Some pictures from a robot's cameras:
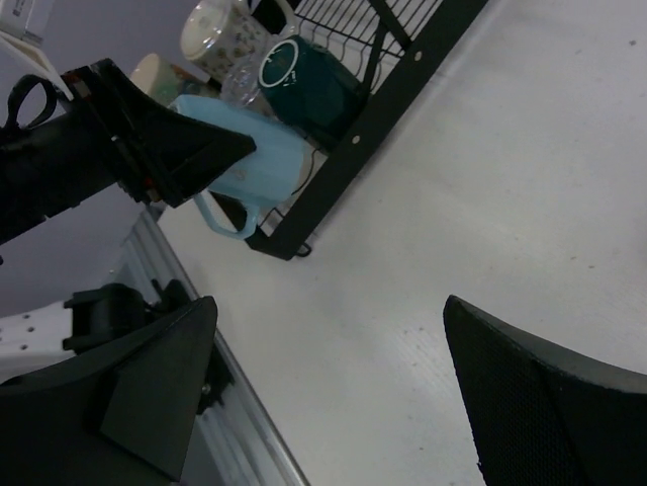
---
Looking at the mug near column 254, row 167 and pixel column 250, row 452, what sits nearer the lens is the mug near column 254, row 167.
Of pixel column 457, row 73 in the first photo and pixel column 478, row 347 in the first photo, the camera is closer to pixel column 478, row 347 in the first photo.
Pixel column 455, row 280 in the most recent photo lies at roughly 34.7 cm from the camera.
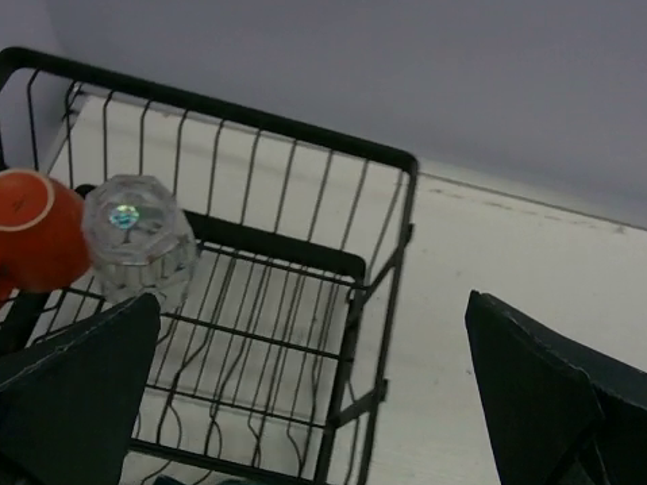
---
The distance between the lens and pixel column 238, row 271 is 53.0 cm.
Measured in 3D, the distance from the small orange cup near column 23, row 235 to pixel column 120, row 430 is 18.7 cm.
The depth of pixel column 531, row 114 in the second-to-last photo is 34.3 cm.
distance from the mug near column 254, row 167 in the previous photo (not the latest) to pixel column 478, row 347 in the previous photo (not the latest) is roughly 26.5 cm
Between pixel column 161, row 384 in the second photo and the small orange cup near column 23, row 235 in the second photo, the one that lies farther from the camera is pixel column 161, row 384 in the second photo.
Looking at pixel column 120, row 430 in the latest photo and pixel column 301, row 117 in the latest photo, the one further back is pixel column 301, row 117 in the latest photo.
